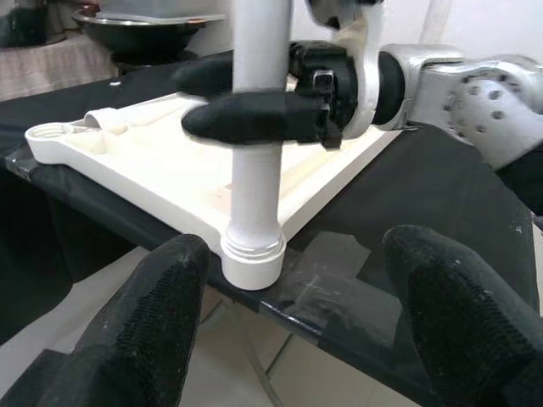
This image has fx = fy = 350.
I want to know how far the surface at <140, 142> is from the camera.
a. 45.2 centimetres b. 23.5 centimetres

a

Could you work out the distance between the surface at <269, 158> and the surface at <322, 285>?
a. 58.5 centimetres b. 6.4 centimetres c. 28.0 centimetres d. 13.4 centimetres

d

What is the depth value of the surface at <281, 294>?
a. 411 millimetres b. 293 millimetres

b

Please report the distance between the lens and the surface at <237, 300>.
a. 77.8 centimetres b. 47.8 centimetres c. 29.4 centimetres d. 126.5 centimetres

c

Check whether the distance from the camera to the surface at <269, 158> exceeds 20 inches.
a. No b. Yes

a

